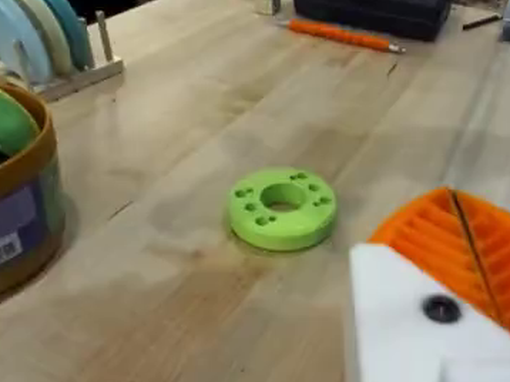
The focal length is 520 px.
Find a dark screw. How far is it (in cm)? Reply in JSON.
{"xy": [440, 308], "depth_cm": 11.5}
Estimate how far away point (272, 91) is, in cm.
61.4
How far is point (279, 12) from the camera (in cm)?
83.8
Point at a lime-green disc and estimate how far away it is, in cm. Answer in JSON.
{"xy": [282, 203], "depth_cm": 44.0}
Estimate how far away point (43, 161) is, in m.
0.329
